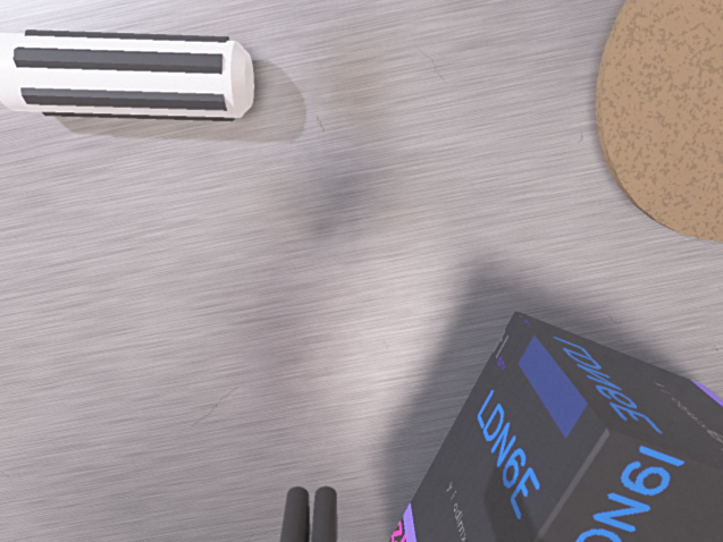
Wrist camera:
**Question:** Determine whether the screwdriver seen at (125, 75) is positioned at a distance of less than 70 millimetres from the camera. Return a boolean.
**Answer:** False

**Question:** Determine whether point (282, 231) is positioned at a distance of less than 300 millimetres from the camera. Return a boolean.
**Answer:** True

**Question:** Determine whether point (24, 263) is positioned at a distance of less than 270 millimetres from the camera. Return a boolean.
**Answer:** True

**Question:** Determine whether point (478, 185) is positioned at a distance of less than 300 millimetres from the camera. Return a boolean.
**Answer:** True

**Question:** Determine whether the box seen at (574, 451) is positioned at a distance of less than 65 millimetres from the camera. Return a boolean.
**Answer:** False

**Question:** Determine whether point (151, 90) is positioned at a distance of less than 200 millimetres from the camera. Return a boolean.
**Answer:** True

